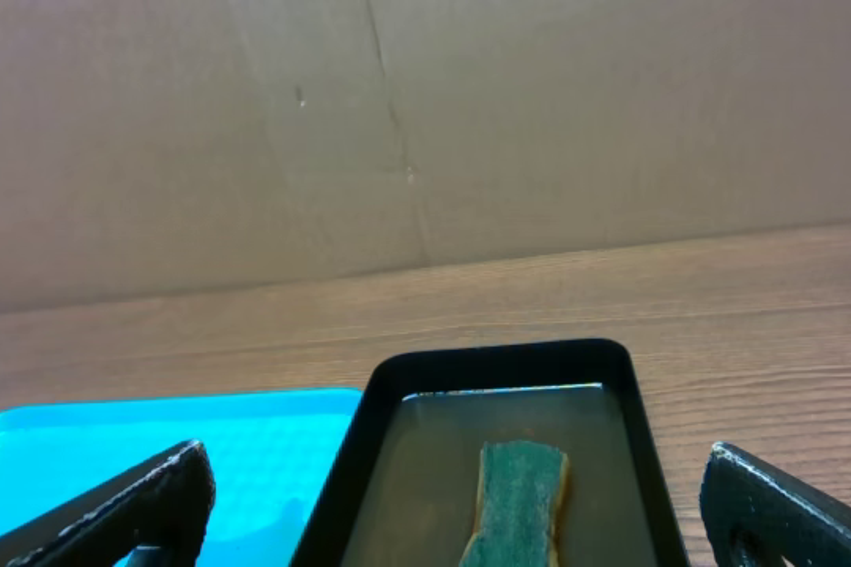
<question>Would the gripper have to move left or right to meet the tray near (547, 392)? Answer in a sentence.</question>
<answer>With respect to the fingers, the tray near (547, 392) is located on the right.</answer>
<question>how far till the fingertips are even with the green sponge near (523, 466)
(Unit: mm) Answer in a sentence.</question>
<answer>In the pointing direction, the distance still to close between the jaws and the green sponge near (523, 466) is 149 mm.</answer>
<question>Work out how far left or right the green sponge near (523, 466) is from the claw. (Unit: mm) Answer in a sentence.</question>
<answer>The left/right displacement of the green sponge near (523, 466) relative to the tool tip is 39 mm right.</answer>
<question>In gripper-forward terms, how far away is the tray near (547, 392) from the tips? (Unit: mm) Answer in a sentence.</question>
<answer>Along the gripper's pointing direction, the tray near (547, 392) lies ahead of the fingertips by 247 mm.</answer>
